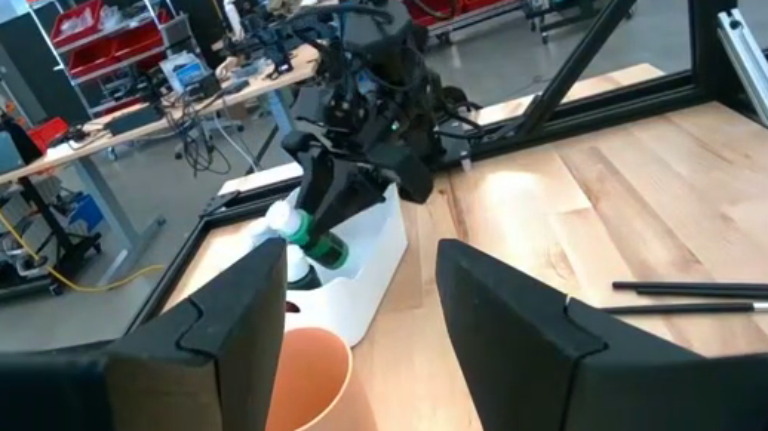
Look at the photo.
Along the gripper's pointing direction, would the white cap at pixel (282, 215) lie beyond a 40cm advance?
no
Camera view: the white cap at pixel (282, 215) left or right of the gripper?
left
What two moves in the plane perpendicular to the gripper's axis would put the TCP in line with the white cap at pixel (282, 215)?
left by 4.8cm, then down by 13.0cm
